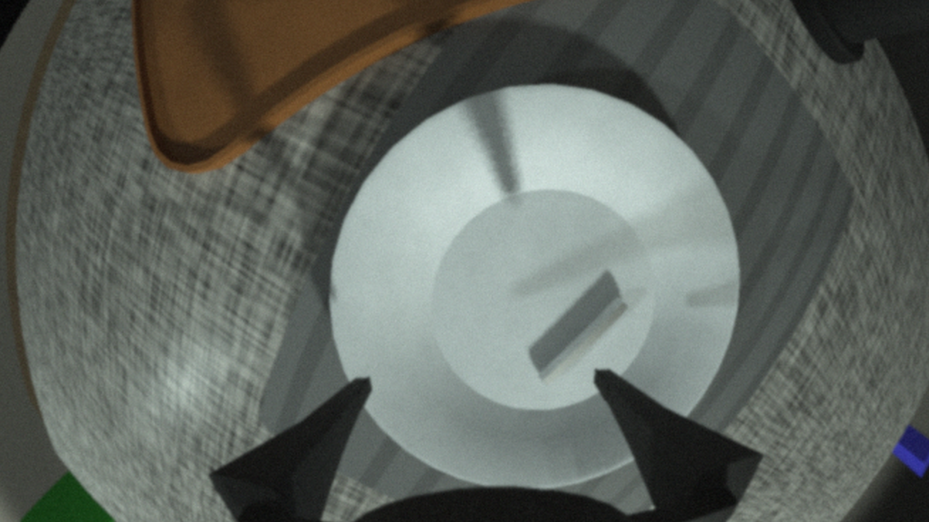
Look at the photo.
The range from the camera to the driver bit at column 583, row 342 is 6.0 in.
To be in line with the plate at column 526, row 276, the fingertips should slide 0.8 in to the right.
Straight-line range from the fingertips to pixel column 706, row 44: 8.2 in.
